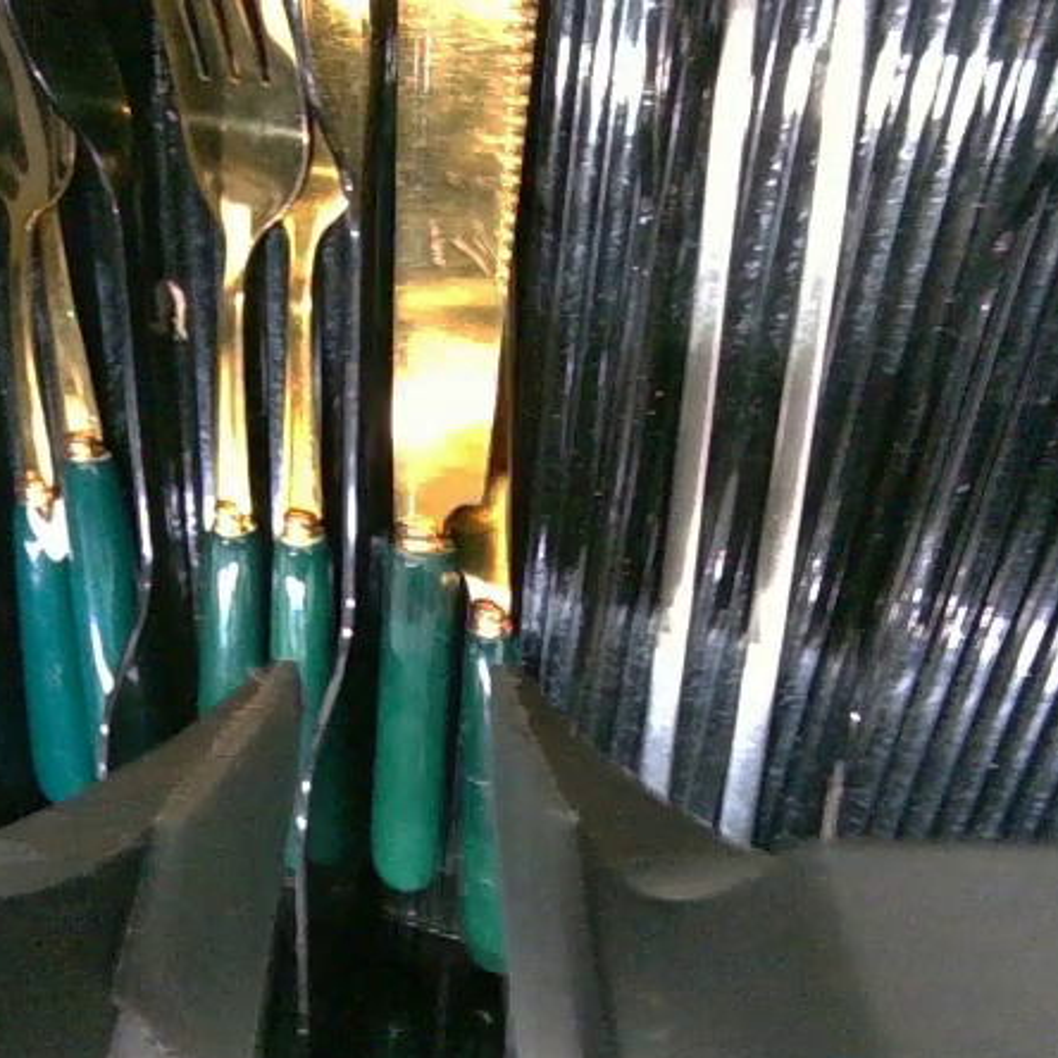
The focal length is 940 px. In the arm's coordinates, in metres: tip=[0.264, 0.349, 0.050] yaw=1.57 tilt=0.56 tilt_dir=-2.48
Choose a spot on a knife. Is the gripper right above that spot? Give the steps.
Knife: at (468, 53)
Going straight down, the gripper lands at: (441, 623)
Gap right in the picture ~ 0.004 m
Gap up in the picture ~ 0.090 m
Picture right, in the arm's axes = (cos(yaw), sin(yaw)) = (cos(1.57), sin(1.57)) = (0.001, 1.000)
Picture up, in the arm's axes = (-sin(yaw), cos(yaw)) = (-1.000, 0.001)
Move = gap right * picture right + gap up * picture up = 0.004 * (0.001, 1.000) + 0.090 * (-1.000, 0.001) = (-0.090, 0.004) m
Goal = tip + move = (0.264, 0.349) + (-0.090, 0.004) = (0.174, 0.353) m
Length of the move = sqrt((-0.090)**2 + 0.004**2) = 0.090 m
Lined up (within 0.02 m)? 0.090 >= 0.02, so no
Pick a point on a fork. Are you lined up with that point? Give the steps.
Fork: at (229, 48)
Going straight down, the gripper lands at: (441, 623)
Gap right in the picture ~ -0.031 m
Gap up in the picture ~ 0.092 m
Picture right, in the arm's axes = (cos(yaw), sin(yaw)) = (cos(1.57), sin(1.57)) = (0.001, 1.000)
Picture up, in the arm's axes = (-sin(yaw), cos(yaw)) = (-1.000, 0.001)
Move = gap right * picture right + gap up * picture up = -0.031 * (0.001, 1.000) + 0.092 * (-1.000, 0.001) = (-0.092, -0.031) m
Goal = tip + move = (0.264, 0.349) + (-0.092, -0.031) = (0.172, 0.318) m
Length of the move = sqrt((-0.092)**2 + (-0.031)**2) = 0.097 m
Lined up (within 0.02 m)? 0.097 >= 0.02, so no
